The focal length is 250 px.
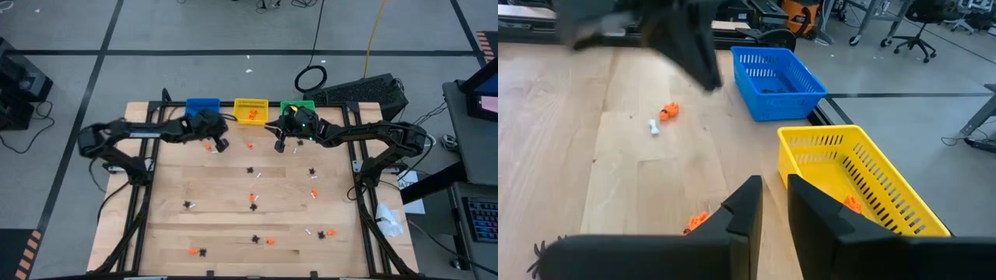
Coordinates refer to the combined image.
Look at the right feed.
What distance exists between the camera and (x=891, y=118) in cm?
210.9

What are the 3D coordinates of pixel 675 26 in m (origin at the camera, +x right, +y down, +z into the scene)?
(-0.067, -0.103, 0.228)

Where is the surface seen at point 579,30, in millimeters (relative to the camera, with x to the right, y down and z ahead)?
(-117, -76, 173)

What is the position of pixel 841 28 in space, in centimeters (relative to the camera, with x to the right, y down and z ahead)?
(140.3, -169.2, 377.9)

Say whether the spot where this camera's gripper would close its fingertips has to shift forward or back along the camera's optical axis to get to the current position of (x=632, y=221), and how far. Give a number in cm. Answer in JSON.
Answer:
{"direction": "forward", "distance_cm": 13.0}

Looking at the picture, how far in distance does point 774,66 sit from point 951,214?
1562 millimetres

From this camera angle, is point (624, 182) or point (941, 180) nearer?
point (624, 182)

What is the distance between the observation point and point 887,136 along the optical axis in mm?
1896

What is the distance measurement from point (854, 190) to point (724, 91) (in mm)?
254

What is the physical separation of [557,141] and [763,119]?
0.264 meters

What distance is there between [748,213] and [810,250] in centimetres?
2.5

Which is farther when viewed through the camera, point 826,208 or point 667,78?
point 667,78

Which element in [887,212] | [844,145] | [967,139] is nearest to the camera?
[887,212]

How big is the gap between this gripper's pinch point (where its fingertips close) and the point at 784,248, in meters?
0.161

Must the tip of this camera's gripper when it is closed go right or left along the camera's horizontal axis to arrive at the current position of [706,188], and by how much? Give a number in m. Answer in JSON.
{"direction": "left", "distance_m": 0.057}

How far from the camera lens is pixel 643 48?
0.498m

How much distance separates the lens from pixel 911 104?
234.5cm

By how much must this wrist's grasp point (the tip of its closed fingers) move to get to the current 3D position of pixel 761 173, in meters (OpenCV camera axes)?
(0.006, 0.022, 0.200)

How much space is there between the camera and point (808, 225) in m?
0.078

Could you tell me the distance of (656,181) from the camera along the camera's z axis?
0.906 feet

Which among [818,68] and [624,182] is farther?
[818,68]

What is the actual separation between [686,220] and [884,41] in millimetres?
3940

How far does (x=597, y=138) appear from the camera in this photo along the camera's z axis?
1.012 ft

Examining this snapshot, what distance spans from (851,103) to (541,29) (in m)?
2.147

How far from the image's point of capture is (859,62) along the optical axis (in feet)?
9.550

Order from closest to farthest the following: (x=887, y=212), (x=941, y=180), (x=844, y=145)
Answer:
(x=887, y=212) → (x=844, y=145) → (x=941, y=180)

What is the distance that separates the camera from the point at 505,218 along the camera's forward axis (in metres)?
0.223
